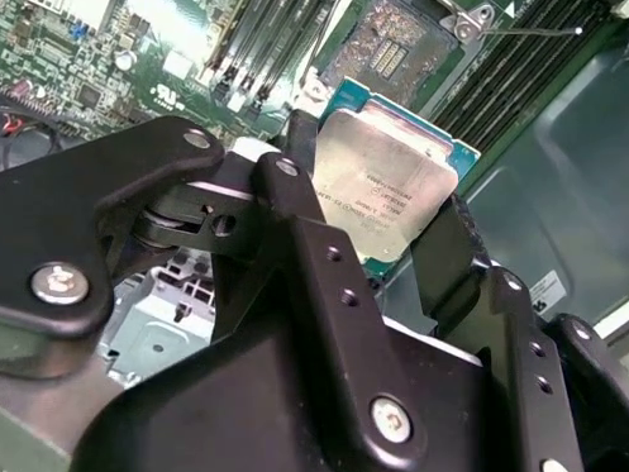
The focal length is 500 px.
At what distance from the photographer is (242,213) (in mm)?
109

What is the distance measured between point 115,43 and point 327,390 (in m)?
0.267

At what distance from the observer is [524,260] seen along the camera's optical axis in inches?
9.39

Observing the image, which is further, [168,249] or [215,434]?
[168,249]

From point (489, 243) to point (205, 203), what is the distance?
20.4 cm

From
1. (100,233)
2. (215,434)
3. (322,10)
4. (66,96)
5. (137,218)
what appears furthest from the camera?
(66,96)

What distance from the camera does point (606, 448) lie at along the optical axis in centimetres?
9.8

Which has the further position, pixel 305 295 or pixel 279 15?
pixel 279 15

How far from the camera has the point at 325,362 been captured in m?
0.069

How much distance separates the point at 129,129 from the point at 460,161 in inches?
3.79

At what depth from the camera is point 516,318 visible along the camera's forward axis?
10.4 centimetres

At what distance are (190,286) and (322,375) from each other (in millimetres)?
237

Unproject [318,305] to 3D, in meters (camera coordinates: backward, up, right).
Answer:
(-0.076, -0.010, 0.001)

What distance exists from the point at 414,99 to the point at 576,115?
0.285ft

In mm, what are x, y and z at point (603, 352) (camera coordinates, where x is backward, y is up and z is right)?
(-112, -26, 65)

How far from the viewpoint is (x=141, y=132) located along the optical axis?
100 mm

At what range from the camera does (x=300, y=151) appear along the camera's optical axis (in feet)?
0.423

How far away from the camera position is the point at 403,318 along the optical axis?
31.6 centimetres

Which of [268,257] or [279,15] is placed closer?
[268,257]

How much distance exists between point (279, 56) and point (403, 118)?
147mm

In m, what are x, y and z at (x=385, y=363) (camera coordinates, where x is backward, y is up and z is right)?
(-0.072, -0.018, 0.010)

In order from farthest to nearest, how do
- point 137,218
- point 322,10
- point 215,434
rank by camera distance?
point 322,10, point 137,218, point 215,434

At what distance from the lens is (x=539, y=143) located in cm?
27.3
